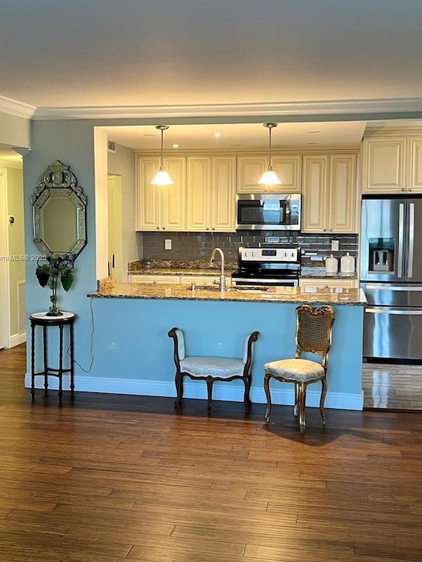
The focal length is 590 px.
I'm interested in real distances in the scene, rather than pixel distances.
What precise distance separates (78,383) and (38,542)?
102 inches

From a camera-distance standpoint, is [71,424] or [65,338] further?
[65,338]

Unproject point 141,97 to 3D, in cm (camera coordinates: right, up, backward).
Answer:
(-55, 146, -462)

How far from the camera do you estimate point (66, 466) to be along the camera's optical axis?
3.83m

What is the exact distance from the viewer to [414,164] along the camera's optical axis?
638 centimetres

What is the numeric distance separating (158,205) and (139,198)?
252 mm

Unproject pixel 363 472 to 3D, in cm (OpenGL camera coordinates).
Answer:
(96, -121, -379)

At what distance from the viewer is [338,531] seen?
3.10 metres

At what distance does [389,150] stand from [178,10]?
171 inches

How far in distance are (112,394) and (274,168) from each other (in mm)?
3306

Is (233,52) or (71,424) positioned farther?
(71,424)

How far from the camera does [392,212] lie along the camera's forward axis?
21.1 ft

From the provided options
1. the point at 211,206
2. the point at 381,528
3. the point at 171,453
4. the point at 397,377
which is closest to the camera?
the point at 381,528

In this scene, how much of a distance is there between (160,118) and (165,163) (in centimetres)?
213

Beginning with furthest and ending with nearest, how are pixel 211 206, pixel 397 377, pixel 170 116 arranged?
pixel 211 206
pixel 397 377
pixel 170 116

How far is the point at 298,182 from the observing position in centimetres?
695

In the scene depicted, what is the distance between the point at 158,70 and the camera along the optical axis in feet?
12.1

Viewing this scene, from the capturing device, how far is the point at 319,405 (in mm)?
5081

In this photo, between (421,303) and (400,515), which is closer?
(400,515)

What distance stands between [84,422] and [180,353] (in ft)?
3.27

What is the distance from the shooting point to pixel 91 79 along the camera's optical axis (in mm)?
3984

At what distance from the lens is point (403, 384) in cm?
577

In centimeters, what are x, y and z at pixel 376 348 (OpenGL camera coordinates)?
(183, -74, -660)
